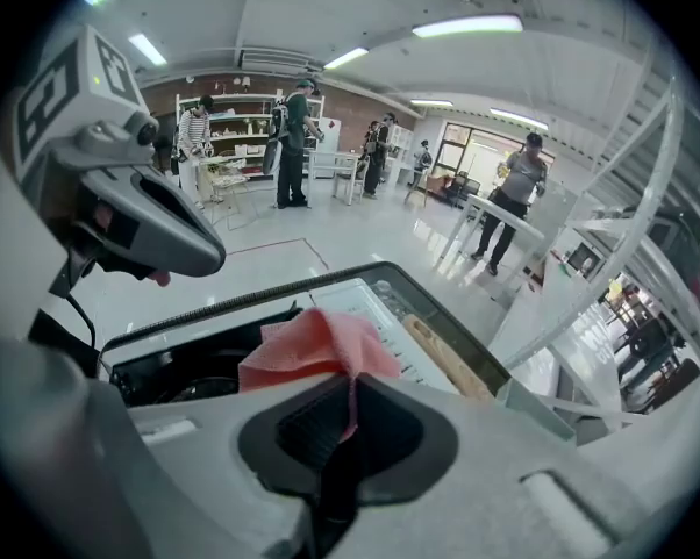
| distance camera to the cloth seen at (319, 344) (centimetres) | 11 |
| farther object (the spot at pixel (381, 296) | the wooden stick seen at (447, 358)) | spot at pixel (381, 296) |
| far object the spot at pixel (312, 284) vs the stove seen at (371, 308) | spot at pixel (312, 284) |
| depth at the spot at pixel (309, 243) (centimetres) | 170 |
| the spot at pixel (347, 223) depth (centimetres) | 217 |
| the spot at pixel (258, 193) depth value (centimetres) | 271 |
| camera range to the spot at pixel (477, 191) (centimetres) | 381 |
